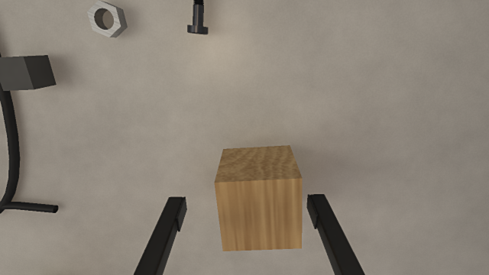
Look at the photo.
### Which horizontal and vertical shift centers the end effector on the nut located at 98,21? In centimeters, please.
Slide 8.2 cm to the left and 10.4 cm up.

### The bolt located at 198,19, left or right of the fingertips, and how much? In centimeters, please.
I'd say 2.6 cm to the left.

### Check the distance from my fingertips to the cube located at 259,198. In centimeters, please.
The gap is 3.0 cm.

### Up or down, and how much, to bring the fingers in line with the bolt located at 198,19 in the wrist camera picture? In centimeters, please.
The bolt located at 198,19 is 10.5 cm up.

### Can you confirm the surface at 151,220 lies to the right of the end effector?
No

